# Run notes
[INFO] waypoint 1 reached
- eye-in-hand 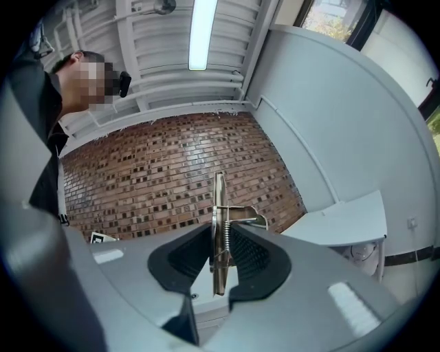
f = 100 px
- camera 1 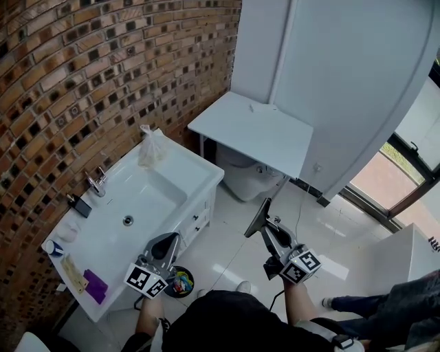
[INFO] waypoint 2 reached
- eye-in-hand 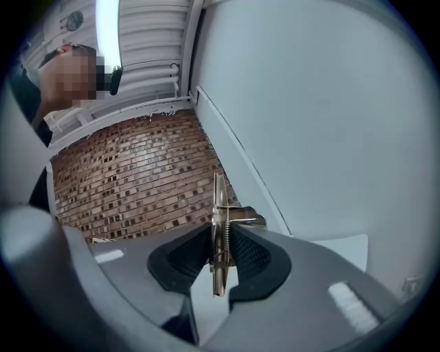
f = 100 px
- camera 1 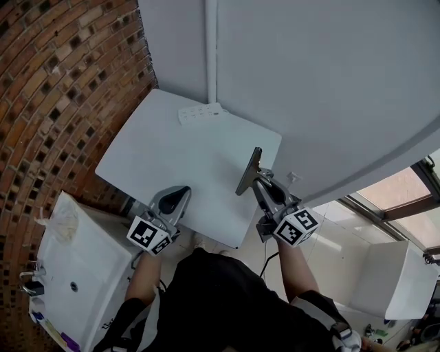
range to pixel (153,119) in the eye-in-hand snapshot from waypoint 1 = 119 cm.
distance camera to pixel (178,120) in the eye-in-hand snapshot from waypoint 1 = 125 cm.
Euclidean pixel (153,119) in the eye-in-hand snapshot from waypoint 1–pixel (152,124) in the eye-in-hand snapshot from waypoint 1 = 10 cm.
